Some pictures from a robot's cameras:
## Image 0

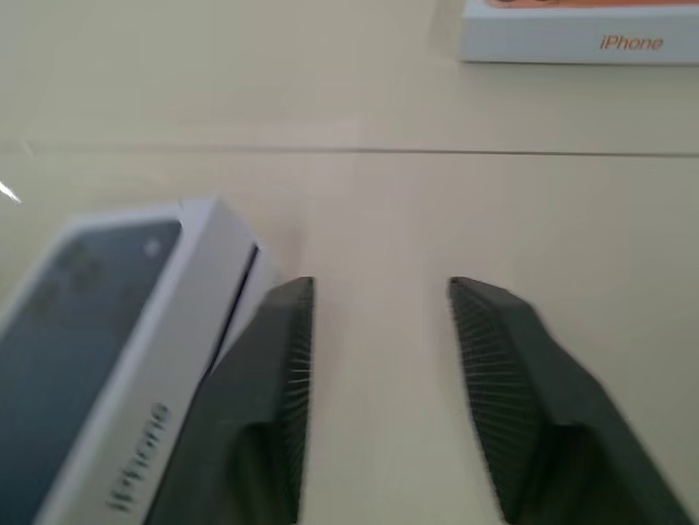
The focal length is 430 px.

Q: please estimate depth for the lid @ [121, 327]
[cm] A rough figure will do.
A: 13
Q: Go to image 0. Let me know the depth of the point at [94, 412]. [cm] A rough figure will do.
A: 11
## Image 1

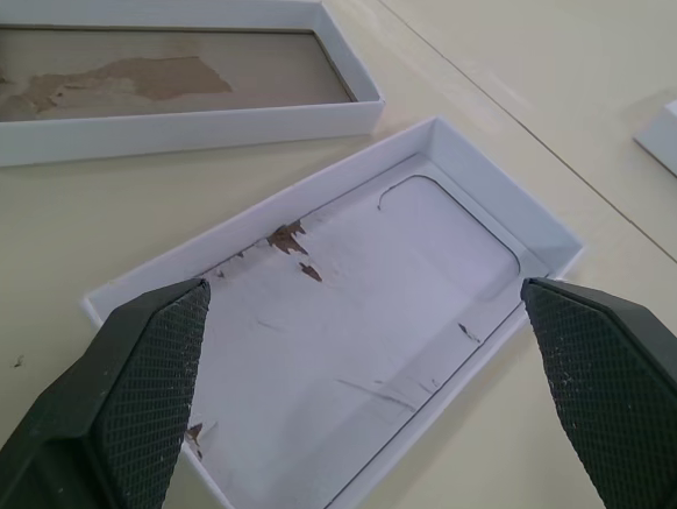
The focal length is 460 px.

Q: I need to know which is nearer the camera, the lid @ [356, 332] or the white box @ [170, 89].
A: lid
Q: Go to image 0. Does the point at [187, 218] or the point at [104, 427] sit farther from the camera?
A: point at [187, 218]
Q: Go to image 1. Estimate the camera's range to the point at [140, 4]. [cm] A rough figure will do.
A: 24
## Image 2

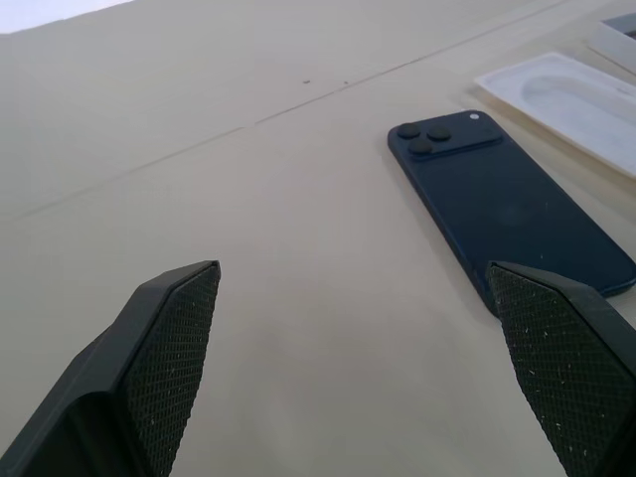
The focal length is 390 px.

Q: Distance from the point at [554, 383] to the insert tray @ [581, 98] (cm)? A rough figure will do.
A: 29
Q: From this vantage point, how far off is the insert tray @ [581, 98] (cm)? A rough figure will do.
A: 29
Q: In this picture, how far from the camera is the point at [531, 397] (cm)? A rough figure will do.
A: 8
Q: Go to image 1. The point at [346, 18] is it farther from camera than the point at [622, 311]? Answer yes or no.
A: Yes
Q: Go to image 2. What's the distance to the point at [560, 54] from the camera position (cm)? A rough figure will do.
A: 34
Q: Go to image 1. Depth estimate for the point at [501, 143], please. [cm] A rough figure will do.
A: 29
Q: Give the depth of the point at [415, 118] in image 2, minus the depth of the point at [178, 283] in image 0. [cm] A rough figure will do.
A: 16
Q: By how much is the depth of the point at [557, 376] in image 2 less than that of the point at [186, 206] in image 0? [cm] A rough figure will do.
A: 9
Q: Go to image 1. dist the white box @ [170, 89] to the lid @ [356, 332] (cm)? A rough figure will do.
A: 16
